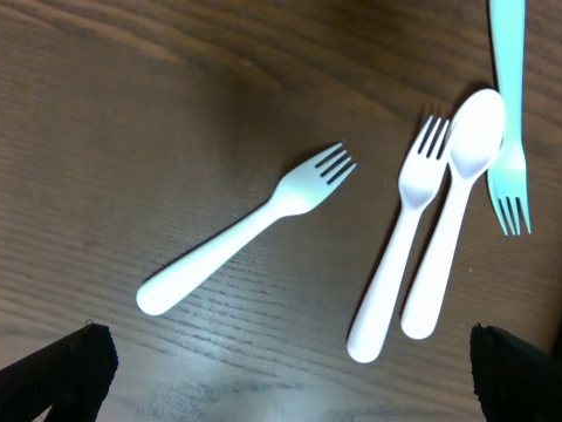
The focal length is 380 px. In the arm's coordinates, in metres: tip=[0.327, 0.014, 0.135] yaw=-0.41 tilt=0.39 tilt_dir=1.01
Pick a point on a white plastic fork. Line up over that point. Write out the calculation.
White plastic fork: pixel (310, 182)
Spot straight below the gripper: (271, 249)
Gap right in the image ≈ 0.023 m
Gap up in the image ≈ 0.043 m
Image right, in the arm's axes = (cos(yaw), sin(yaw)) = (cos(-0.41), sin(-0.41)) = (0.917, -0.399)
Image up, in the arm's axes = (-sin(yaw), cos(yaw)) = (0.399, 0.917)
Move = gap right × image right + gap up × image up = 0.023 × (0.917, -0.399) + 0.043 × (0.399, 0.917) = (0.038, 0.030) m
Target = tip + move = (0.327, 0.014) + (0.038, 0.030) = (0.365, 0.044) m
Distance to move = √(0.038² + 0.030²) = 0.048 m
Lined up before the move (within 0.02 m)? 0.048 ≥ 0.02, so no
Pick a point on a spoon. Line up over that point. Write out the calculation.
Spoon: pixel (477, 130)
Spot straight below the gripper: (271, 249)
Gap right in the image ≈ 0.125 m
Gap up in the image ≈ 0.076 m
Image right, in the arm's axes = (cos(yaw), sin(yaw)) = (cos(-0.41), sin(-0.41)) = (0.917, -0.399)
Image up, in the arm's axes = (-sin(yaw), cos(yaw)) = (0.399, 0.917)
Move = gap right × image right + gap up × image up = 0.125 × (0.917, -0.399) + 0.076 × (0.399, 0.917) = (0.145, 0.020) m
Target = tip + move = (0.327, 0.014) + (0.145, 0.020) = (0.472, 0.034) m
Distance to move = √(0.145² + 0.020²) = 0.146 m
Lined up before the move (within 0.02 m)? 0.146 ≥ 0.02, so no
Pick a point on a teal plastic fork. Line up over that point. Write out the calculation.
Teal plastic fork: pixel (508, 171)
Spot straight below the gripper: (271, 249)
Gap right in the image ≈ 0.149 m
Gap up in the image ≈ 0.051 m
Image right, in the arm's axes = (cos(yaw), sin(yaw)) = (cos(-0.41), sin(-0.41)) = (0.917, -0.399)
Image up, in the arm's axes = (-sin(yaw), cos(yaw)) = (0.399, 0.917)
Move = gap right × image right + gap up × image up = 0.149 × (0.917, -0.399) + 0.051 × (0.399, 0.917) = (0.157, -0.013) m
Target = tip + move = (0.327, 0.014) + (0.157, -0.013) = (0.484, 0.001) m
Distance to move = √(0.157² + (-0.013)²) = 0.158 m
Lined up before the move (within 0.02 m)? 0.158 ≥ 0.02, so no
